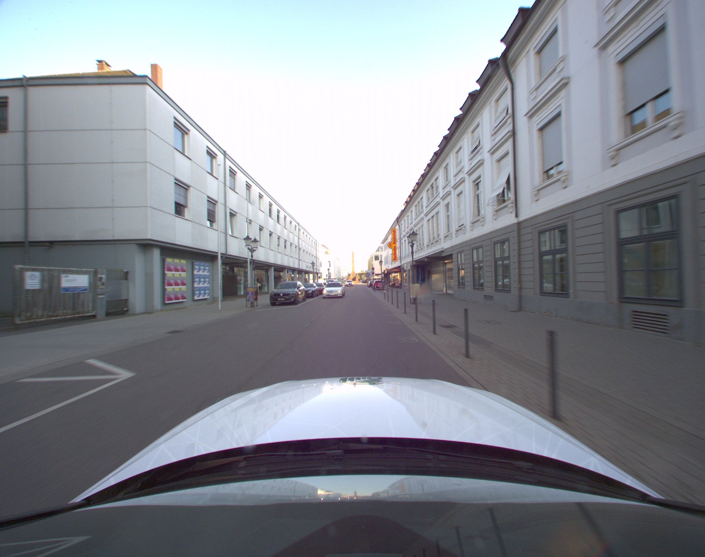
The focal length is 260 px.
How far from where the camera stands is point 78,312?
10695 millimetres

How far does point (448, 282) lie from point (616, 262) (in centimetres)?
1952

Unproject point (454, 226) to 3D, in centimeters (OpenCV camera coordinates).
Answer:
(696, -354, 1893)

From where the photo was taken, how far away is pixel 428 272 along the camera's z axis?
34.3 meters

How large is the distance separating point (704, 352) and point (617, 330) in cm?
194

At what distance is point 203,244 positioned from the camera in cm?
1742

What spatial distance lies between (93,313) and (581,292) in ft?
61.1

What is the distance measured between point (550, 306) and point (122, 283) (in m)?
18.9

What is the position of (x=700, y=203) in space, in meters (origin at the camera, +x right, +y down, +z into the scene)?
(6.95, -1.48, 5.35)

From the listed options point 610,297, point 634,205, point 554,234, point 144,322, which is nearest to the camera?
point 634,205

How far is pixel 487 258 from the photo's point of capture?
14158mm

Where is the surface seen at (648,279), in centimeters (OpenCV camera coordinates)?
(803, 7, 728)

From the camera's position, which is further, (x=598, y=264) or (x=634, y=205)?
(x=598, y=264)

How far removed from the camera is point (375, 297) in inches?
868

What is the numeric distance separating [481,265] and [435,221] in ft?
27.7

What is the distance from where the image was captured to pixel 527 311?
35.6 feet

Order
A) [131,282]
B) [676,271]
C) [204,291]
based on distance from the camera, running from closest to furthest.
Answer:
[676,271] → [131,282] → [204,291]

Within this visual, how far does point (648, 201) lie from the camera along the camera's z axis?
249 inches

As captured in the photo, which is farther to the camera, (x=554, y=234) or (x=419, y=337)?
(x=554, y=234)

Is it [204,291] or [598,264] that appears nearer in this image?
[598,264]

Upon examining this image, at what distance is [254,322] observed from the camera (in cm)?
1023

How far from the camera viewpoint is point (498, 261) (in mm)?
13471

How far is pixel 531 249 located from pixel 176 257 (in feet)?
61.5
